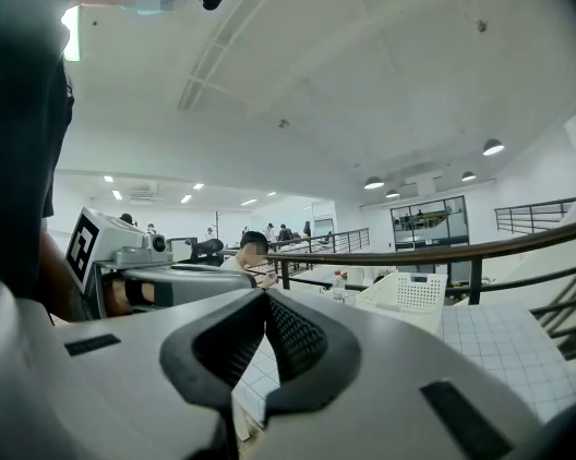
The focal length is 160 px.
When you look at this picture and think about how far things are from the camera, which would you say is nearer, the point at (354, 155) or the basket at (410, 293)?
The nearer one is the basket at (410, 293).
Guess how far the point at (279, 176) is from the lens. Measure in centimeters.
The camera is 357.4 cm from the point at (279, 176).
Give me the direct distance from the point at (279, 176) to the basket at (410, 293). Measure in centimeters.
Approximately 337.8 cm.
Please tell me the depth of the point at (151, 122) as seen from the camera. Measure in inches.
The camera is 66.0 in from the point at (151, 122).
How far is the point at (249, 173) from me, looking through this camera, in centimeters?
303.0 cm or so.
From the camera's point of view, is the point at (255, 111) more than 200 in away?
Nope.
